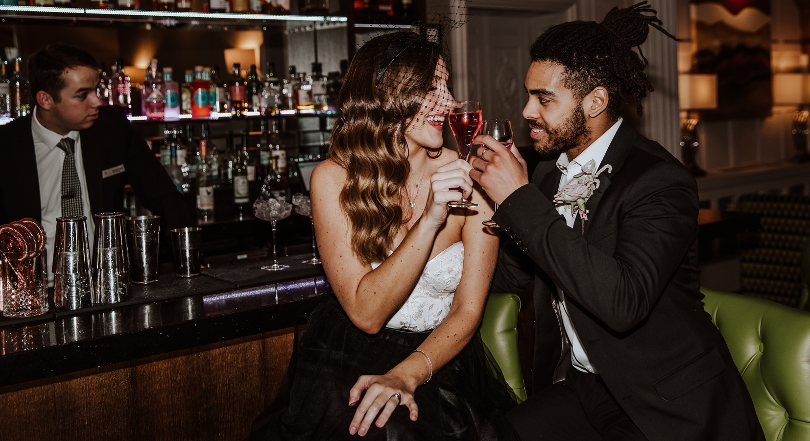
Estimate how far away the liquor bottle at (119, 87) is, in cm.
365.8
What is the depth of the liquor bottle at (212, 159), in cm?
395.5
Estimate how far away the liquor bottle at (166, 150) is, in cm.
388.1
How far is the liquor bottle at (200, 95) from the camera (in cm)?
381.1
